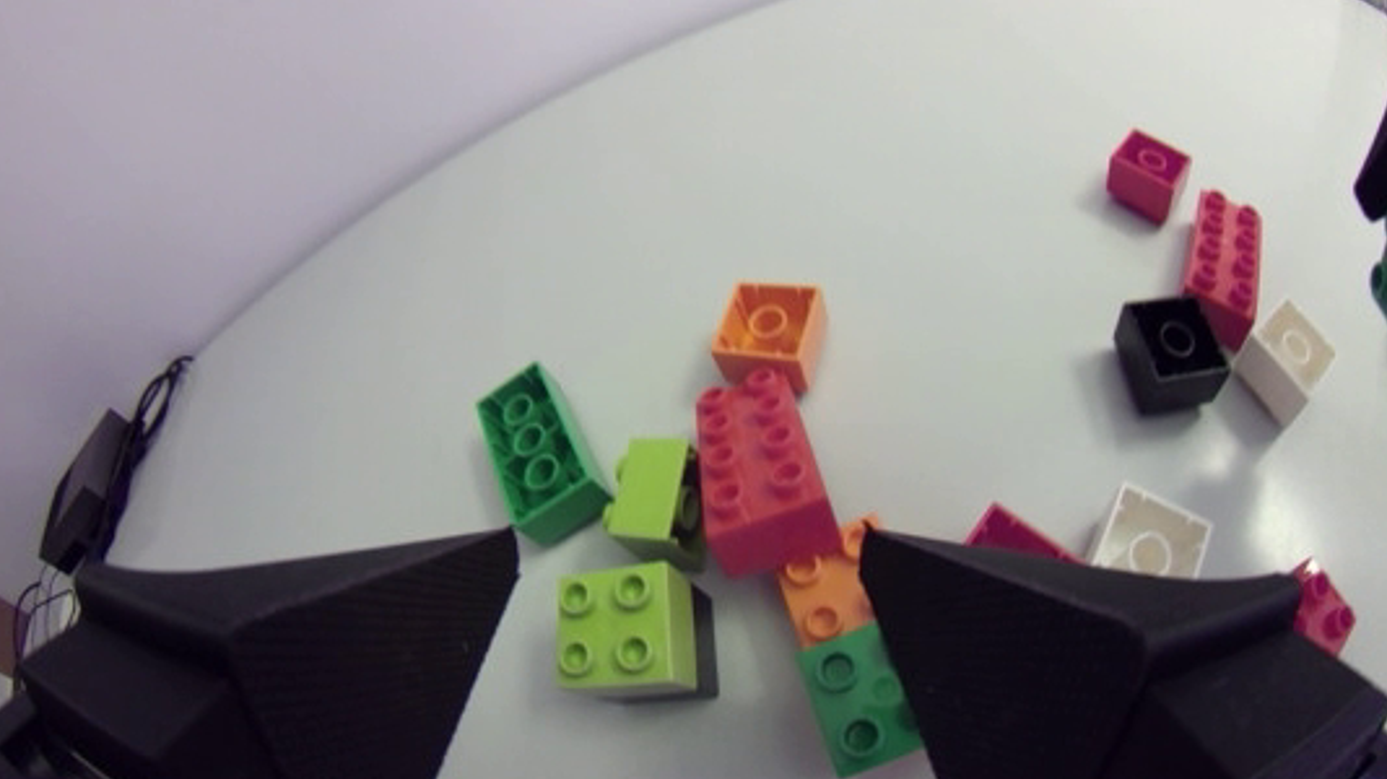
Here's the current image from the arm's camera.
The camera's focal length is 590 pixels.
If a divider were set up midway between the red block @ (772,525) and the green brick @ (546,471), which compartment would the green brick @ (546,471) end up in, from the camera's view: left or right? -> Left
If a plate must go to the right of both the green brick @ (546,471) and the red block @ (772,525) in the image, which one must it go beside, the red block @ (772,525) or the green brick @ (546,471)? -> The red block
